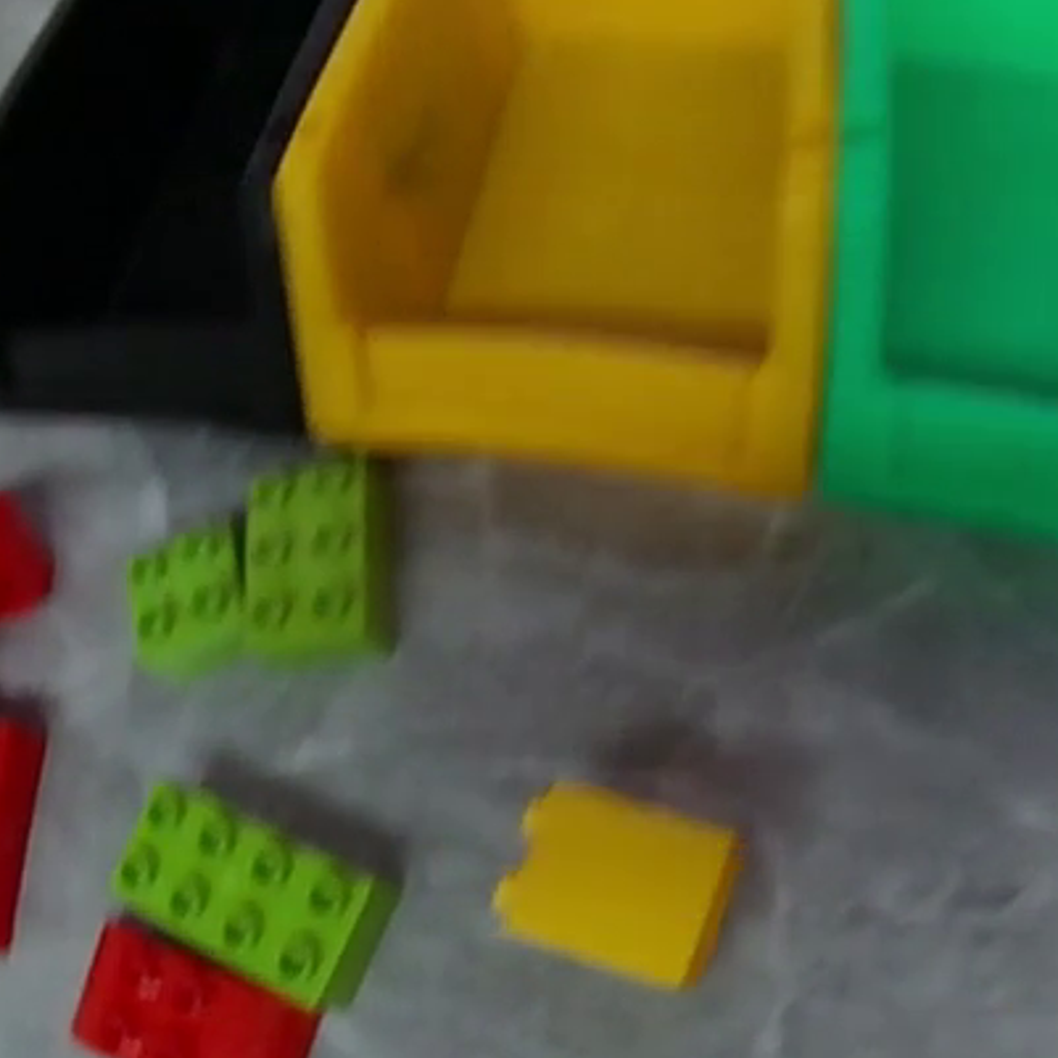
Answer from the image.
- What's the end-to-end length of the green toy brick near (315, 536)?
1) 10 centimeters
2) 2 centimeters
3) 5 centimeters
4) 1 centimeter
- 3
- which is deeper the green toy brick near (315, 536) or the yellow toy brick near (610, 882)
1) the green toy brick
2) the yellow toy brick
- 1
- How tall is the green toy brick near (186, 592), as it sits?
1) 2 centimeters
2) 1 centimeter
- 1
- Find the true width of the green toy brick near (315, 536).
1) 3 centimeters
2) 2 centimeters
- 1
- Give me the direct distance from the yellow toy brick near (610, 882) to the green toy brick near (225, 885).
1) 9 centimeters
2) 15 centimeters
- 1
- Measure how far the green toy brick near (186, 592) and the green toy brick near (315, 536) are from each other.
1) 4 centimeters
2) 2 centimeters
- 1
